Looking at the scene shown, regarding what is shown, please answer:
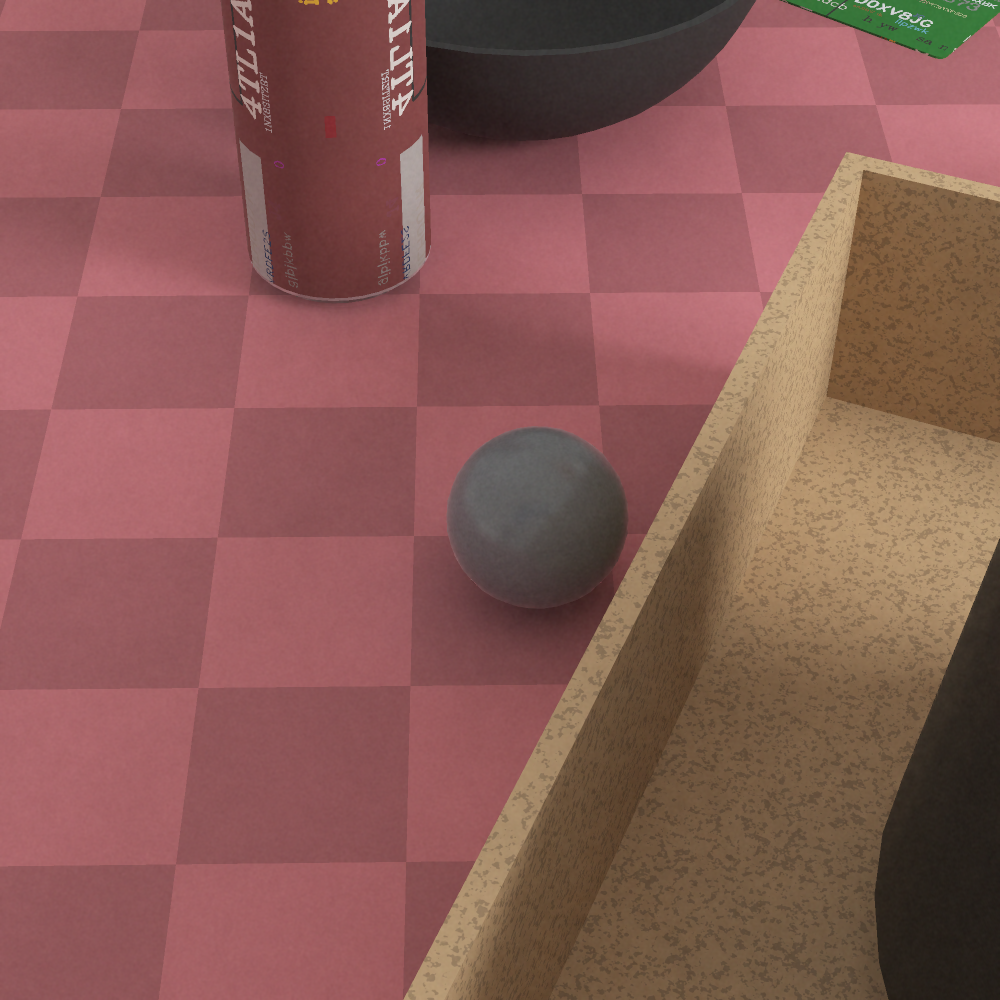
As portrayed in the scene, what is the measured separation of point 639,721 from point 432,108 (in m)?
0.245

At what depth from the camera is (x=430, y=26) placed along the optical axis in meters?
0.638

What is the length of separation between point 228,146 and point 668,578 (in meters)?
0.284

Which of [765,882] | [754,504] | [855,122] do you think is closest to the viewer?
[765,882]

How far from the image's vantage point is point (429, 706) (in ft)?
1.422

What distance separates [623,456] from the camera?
494 millimetres

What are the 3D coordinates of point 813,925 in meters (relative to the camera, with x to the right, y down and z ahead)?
(0.064, 0.087, 0.388)

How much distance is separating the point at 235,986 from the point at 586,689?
0.102m

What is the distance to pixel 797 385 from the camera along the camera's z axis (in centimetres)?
45.5

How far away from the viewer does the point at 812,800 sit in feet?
1.349

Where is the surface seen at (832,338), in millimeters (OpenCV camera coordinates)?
(85, -41, 487)

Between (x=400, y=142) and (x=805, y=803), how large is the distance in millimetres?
209

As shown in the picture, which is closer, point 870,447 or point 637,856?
point 637,856

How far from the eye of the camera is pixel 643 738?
1.291ft

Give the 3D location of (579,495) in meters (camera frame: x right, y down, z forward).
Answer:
(0.018, -0.001, 0.428)

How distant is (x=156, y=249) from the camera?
557 mm

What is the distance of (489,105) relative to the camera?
551 millimetres

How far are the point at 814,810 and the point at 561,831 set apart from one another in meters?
0.088

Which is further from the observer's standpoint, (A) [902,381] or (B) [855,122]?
(B) [855,122]

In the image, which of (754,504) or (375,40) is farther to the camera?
(375,40)

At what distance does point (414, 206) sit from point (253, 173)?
0.045 meters

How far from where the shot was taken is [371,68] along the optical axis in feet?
1.595

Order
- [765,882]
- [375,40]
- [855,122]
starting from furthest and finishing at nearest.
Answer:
[855,122], [375,40], [765,882]
